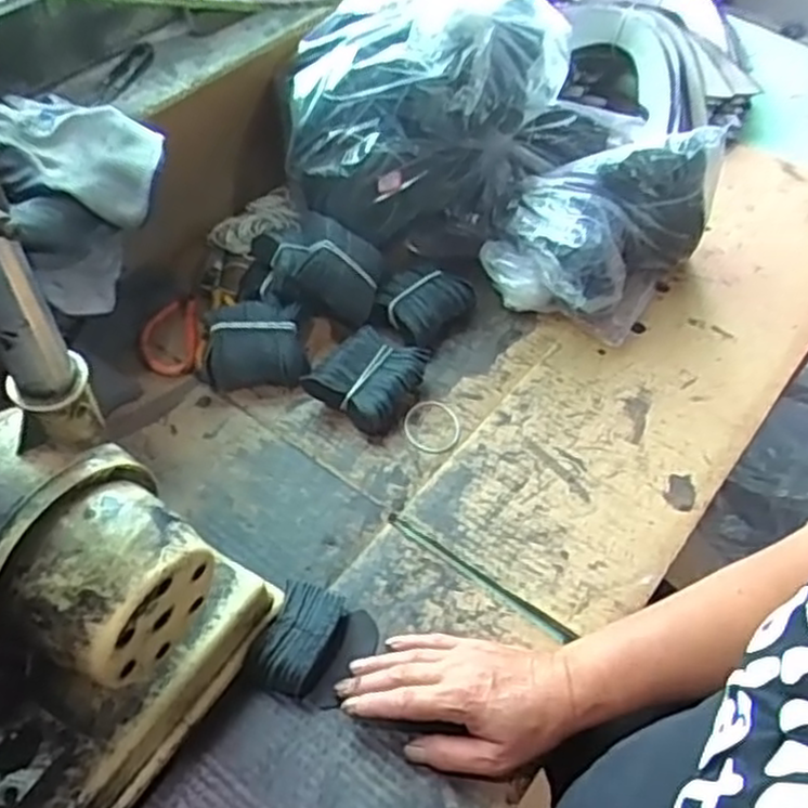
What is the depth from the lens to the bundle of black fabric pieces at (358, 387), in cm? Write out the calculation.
Edge pixels: (423, 348), (364, 433)
Real size across the line of sight ~ 9.2 cm
Size in pixels = sqrt((423 - 364)**2 + (433 - 348)**2) = 103 px
Focal length ~ 830 px
Distance from the camera = focal length * real size / size in pixels = 830 * 9.2 / 103 = 74.1 cm
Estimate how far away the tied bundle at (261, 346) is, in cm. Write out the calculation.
Edge pixels: (201, 366), (309, 366)
Real size across the line of sight ~ 9.8 cm
Size in pixels = 309 - 201 = 108 px
Distance from the camera = focal length * real size / size in pixels = 830 * 9.8 / 108 = 75.3 cm
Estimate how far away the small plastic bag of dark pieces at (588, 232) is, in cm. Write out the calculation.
Edge pixels: (479, 260), (720, 169)
Real size across the line of sight ~ 25.2 cm
Size in pixels = sqrt((720 - 479)**2 + (260 - 169)**2) = 258 px
Distance from the camera = focal length * real size / size in pixels = 830 * 25.2 / 258 = 81.1 cm
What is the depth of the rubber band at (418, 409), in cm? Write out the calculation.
Edge pixels: (403, 427), (460, 427)
Real size across the line of sight ~ 5.1 cm
Size in pixels = 460 - 403 = 57 px
Distance from the camera = focal length * real size / size in pixels = 830 * 5.1 / 57 = 74.3 cm
